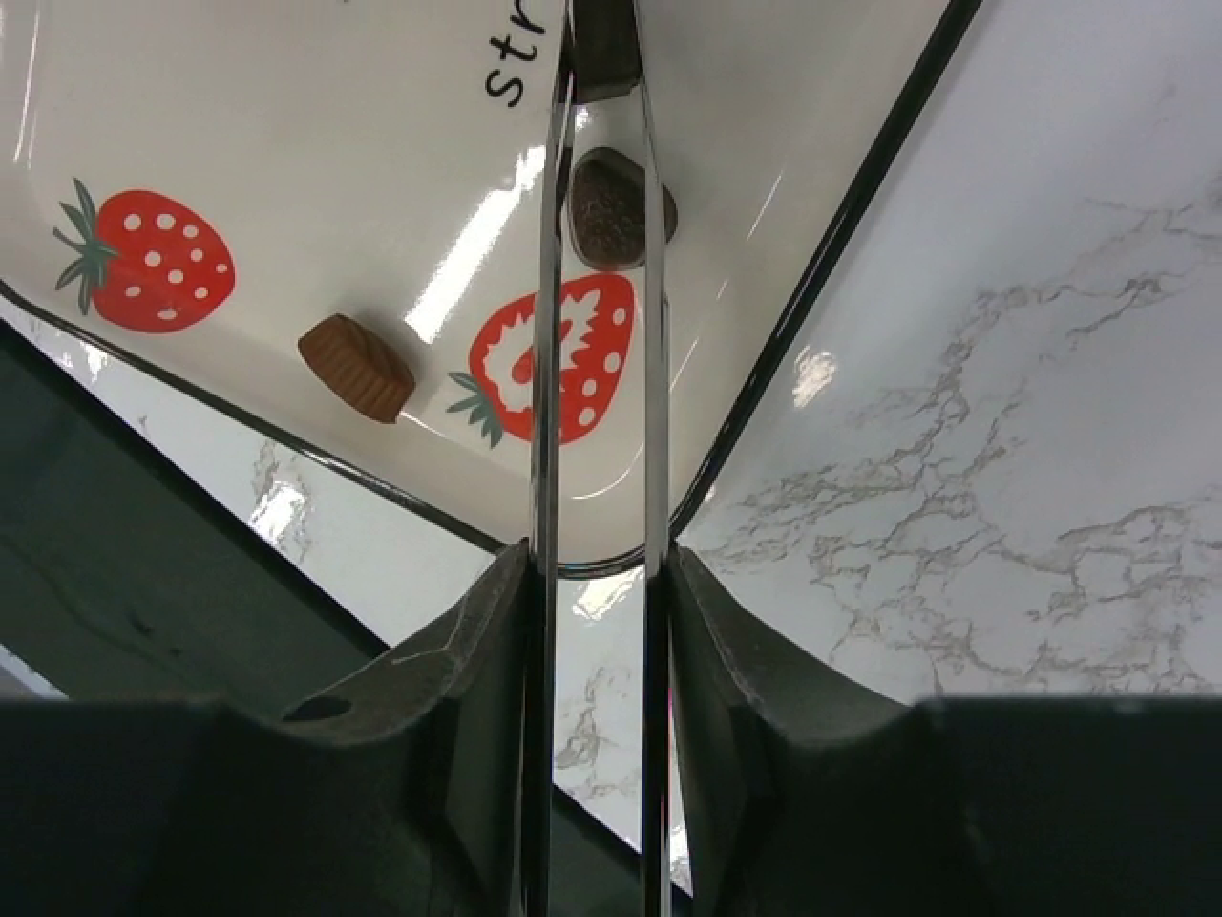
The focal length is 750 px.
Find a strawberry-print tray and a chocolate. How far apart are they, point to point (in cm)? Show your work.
Strawberry-print tray: at (235, 172), depth ≈ 23.1 cm
Chocolate: at (340, 352), depth ≈ 22.1 cm
Gap across the image ≈ 6.8 cm
Depth gap = 23.1 - 22.1 = 1.0 cm
Distance = √(gap across the image² + depth gap²) = √(6.8² + 1.0²) = 6.9 cm
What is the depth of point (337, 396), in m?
0.244
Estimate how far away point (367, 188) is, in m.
0.225
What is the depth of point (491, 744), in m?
0.087
